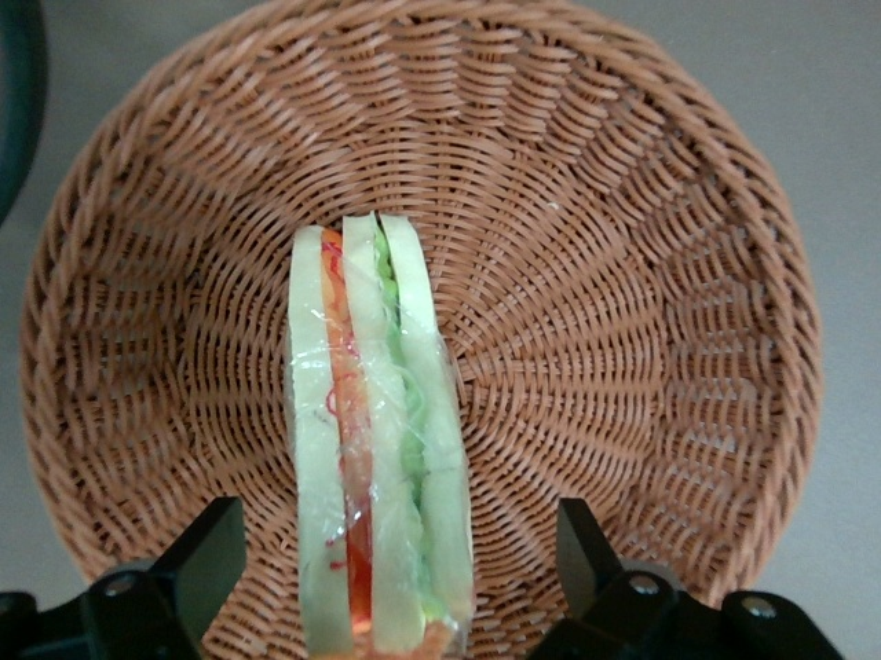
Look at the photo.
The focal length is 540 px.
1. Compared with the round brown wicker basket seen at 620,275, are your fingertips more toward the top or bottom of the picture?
bottom
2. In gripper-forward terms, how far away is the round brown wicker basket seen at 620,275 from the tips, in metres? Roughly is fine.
0.08 metres
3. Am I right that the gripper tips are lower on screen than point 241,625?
no
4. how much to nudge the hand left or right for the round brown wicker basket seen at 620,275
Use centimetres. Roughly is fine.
right 9 centimetres
